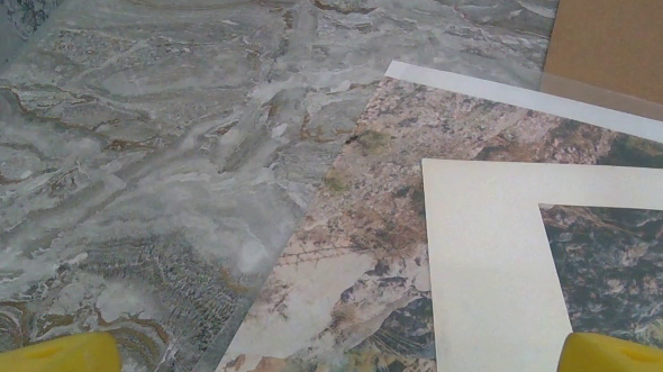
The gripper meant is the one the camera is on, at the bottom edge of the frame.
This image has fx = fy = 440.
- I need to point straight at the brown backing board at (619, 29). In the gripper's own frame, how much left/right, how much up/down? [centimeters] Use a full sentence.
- In the gripper frame, pointing the fingers straight at the brown backing board at (619, 29) calls for a shift of 18.4 cm to the right and 4.5 cm up.
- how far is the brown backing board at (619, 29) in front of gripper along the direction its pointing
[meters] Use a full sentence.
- The along-axis distance from the fingertips to the brown backing board at (619, 29) works out to 0.237 m.
